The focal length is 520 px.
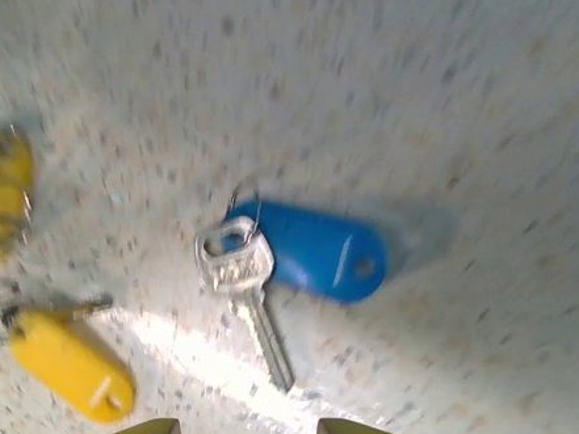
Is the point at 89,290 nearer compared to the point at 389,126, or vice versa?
the point at 389,126

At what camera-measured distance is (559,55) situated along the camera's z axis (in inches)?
5.23

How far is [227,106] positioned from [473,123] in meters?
0.067

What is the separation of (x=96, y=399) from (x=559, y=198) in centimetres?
14.8

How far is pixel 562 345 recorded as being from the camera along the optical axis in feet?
0.442

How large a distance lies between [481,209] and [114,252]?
10.9 cm

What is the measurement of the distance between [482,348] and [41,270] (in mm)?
140

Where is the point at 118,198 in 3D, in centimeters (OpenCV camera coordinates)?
(-5.5, -0.6, 16.1)

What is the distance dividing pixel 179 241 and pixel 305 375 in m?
0.055

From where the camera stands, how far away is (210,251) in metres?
0.154

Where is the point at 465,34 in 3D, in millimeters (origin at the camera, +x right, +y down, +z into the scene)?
(44, -46, 137)

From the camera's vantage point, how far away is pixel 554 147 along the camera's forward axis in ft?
0.439

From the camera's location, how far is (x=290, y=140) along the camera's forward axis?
14.8 cm

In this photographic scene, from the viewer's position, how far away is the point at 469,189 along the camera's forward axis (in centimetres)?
13.8

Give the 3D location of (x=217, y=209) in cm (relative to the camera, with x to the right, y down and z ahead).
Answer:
(-2.2, -0.2, 15.3)

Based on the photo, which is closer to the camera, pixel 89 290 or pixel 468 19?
pixel 468 19

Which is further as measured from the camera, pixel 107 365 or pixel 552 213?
pixel 107 365

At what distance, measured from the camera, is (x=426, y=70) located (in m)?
0.139

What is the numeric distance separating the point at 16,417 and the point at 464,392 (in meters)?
0.152

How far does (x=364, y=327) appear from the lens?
0.145 m

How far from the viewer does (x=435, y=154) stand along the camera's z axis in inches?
5.50
